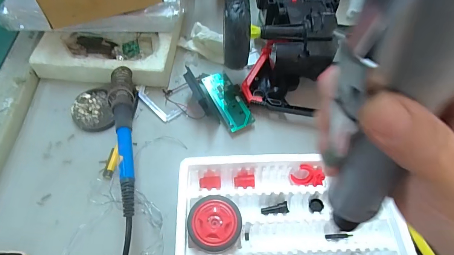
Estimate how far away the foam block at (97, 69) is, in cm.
46.0
